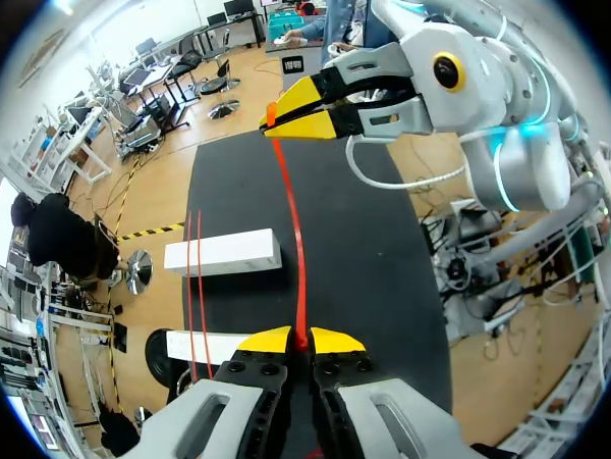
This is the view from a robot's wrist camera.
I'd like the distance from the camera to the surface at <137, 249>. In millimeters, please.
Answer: Around 1451 mm
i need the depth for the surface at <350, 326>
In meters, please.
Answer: Around 0.467 m
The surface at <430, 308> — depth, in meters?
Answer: Around 0.464 m
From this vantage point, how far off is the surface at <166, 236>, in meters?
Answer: Around 1.480 m
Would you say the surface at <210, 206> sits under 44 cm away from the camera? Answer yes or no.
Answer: No
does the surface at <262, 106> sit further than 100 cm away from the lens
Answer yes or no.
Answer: Yes
